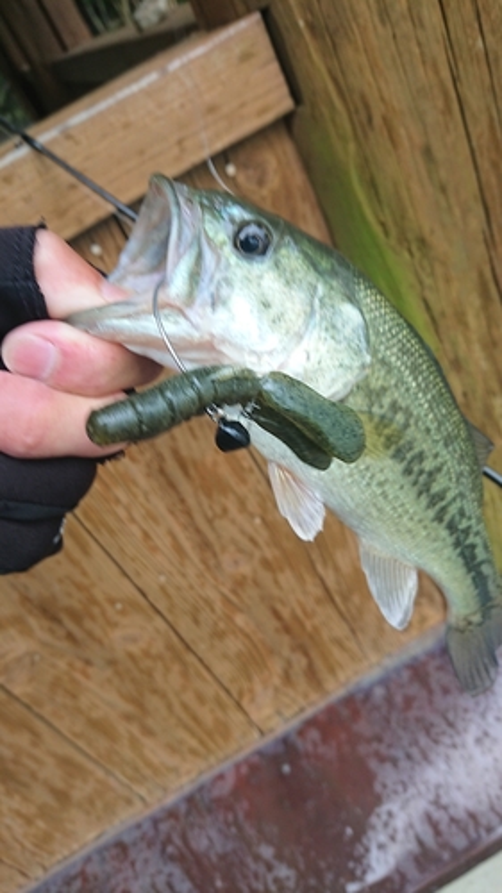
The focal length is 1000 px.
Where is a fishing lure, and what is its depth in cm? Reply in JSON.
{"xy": [256, 399], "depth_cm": 26.1}
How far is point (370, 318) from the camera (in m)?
0.351
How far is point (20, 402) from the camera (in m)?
0.289
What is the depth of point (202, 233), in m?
0.313
